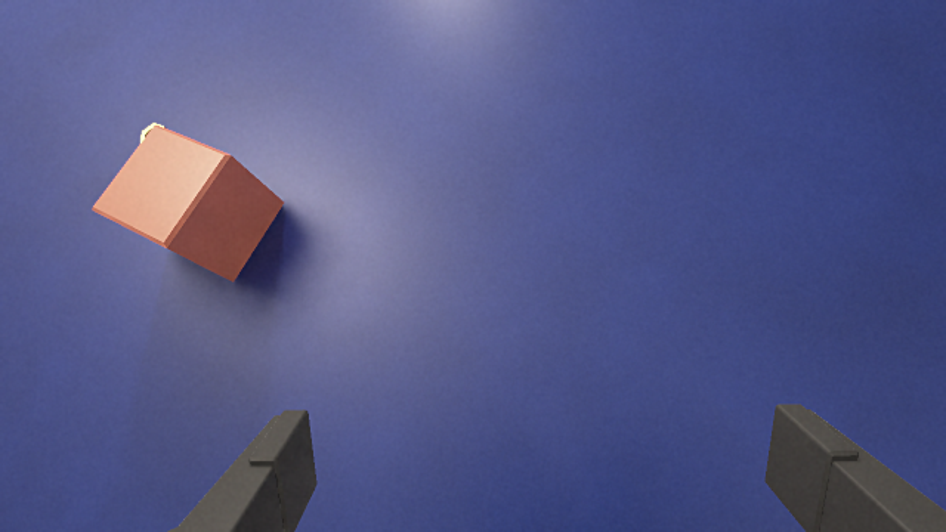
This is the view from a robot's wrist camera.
Q: how far left or right do the fingers have to go to be in line with the block seen at (191, 201)
Measure in millimetres. A rough figure will do. Count left as positive.
A: +124
Q: With 63 mm more along my pointing direction, would I still be short of the block seen at (191, 201)? Return a boolean.
A: true
Q: Before grasping, in my camera's picture, do I need to go up or down to point straight at the block seen at (191, 201)?
A: up
Q: What is pixel (501, 216)'s position relative to the fingertips, in the tool frame (millimetres)? A rough figure will do. Count left and up and forward as positive.
A: (+3, +26, +127)
